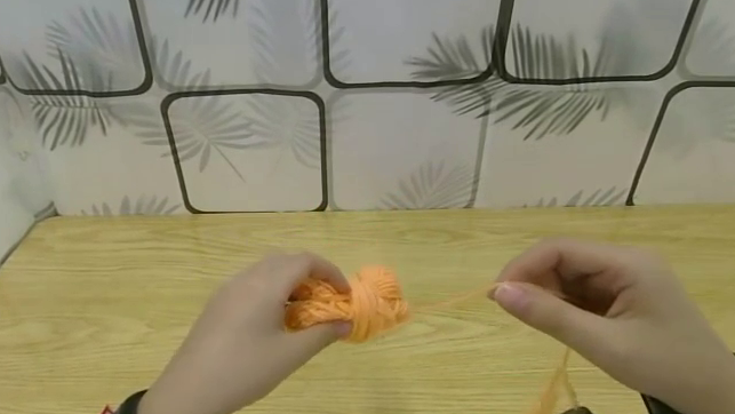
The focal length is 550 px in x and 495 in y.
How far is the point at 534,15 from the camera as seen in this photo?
1.980ft

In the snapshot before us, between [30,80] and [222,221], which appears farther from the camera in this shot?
[222,221]

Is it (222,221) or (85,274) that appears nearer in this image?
(85,274)

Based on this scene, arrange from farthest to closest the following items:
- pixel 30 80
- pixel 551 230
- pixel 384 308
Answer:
pixel 551 230, pixel 30 80, pixel 384 308

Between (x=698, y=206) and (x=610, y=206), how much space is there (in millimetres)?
104

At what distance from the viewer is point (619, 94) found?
0.661 metres

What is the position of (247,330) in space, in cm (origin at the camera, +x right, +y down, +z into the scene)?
(-6.3, 7.1, 28.0)

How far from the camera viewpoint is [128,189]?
2.286ft

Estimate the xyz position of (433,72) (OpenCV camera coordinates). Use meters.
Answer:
(0.073, -0.168, 0.631)

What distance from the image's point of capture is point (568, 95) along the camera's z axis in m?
0.654

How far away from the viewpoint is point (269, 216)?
0.735 m

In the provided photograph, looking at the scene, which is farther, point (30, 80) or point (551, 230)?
point (551, 230)

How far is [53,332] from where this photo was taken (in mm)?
539

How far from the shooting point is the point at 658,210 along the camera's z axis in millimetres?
729

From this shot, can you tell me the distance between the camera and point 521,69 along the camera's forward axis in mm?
635

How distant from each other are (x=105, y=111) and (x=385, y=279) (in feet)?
1.442

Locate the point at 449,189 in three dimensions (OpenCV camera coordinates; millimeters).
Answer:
(105, -25, 722)

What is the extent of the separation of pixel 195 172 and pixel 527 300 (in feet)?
1.770

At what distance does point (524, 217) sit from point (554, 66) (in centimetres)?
21.0

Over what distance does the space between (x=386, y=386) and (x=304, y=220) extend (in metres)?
0.301

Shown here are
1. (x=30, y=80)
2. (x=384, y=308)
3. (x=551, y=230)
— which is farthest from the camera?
(x=551, y=230)

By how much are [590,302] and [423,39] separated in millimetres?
416

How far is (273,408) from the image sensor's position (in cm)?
46.6
